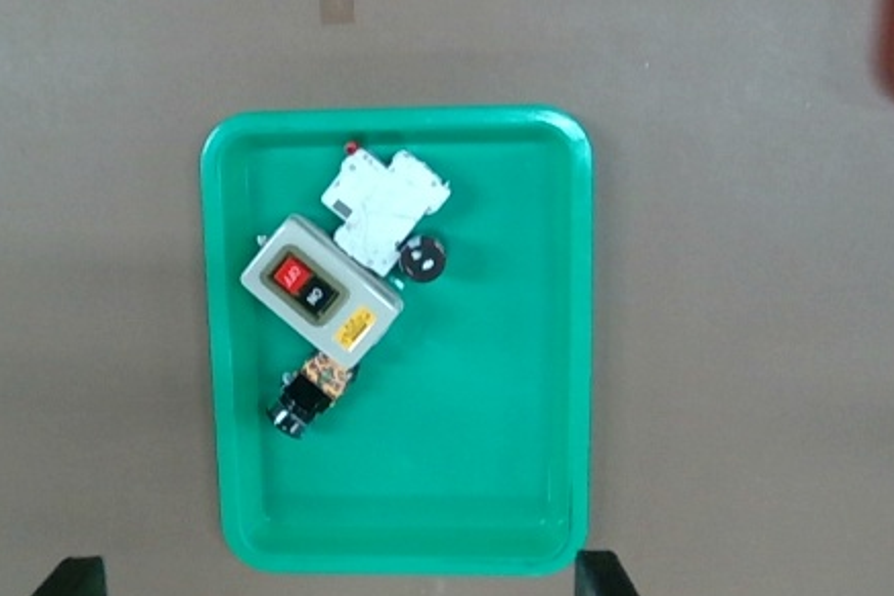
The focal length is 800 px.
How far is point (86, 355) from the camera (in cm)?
59.6
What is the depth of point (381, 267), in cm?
53.4
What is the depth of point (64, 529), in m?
0.620
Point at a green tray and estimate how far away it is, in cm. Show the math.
Location: (444, 465)
Edge pixels: (394, 108), (405, 571)
Span in pixels = sqrt((405 - 394)**2 + (571 - 108)**2) = 463 px
True span ~ 33.1 cm
Depth = focal length * true span / span in pixels = 800 * 33.1 / 463 = 57.2 cm
